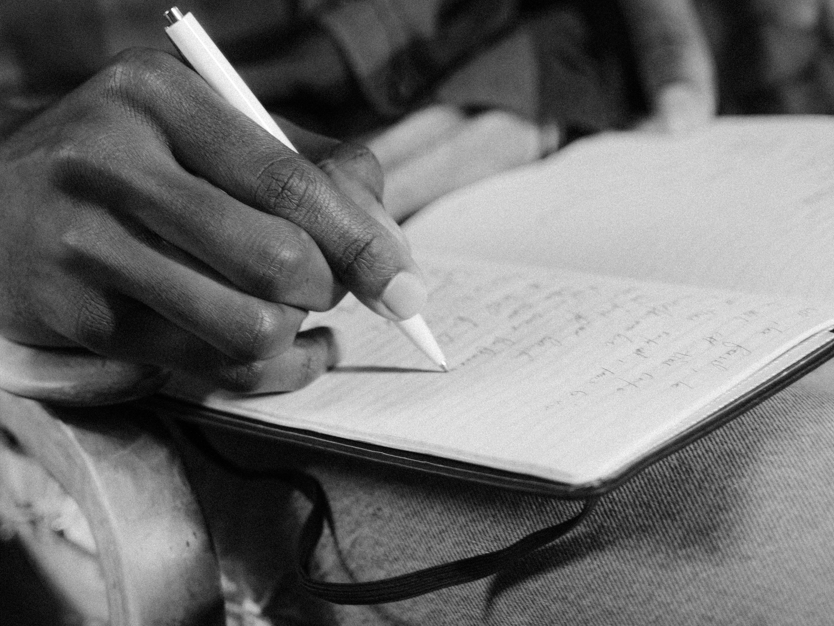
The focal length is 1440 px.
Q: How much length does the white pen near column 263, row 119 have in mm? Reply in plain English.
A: My estimate is 132 mm.
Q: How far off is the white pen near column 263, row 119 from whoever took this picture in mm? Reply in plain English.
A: 427 mm.
